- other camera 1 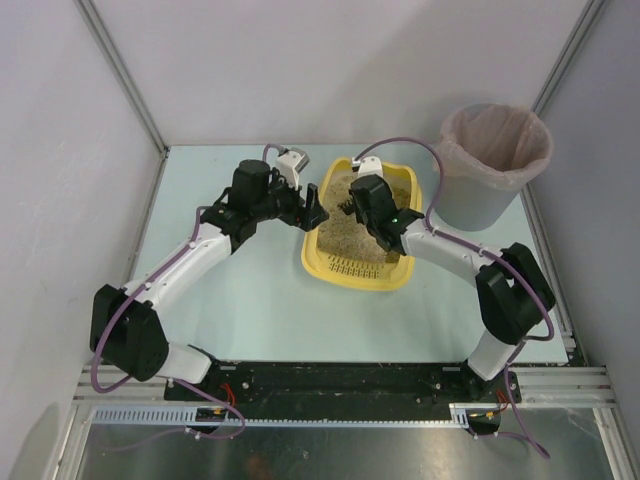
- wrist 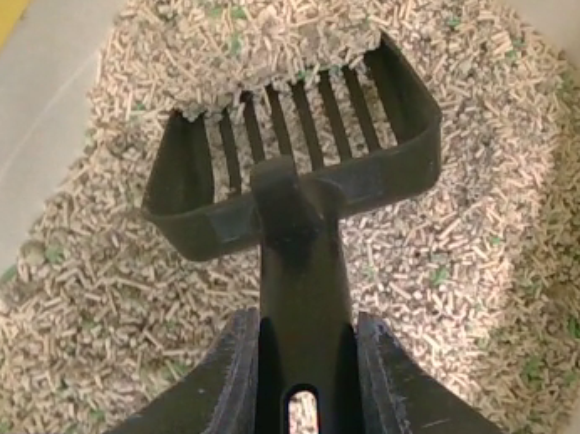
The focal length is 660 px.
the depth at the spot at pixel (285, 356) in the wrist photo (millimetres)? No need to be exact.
131mm

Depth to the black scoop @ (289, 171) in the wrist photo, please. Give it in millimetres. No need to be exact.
163mm

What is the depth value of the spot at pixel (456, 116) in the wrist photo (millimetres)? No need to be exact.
262mm

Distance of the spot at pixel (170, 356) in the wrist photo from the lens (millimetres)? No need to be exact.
252mm

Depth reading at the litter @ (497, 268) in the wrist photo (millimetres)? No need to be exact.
251mm

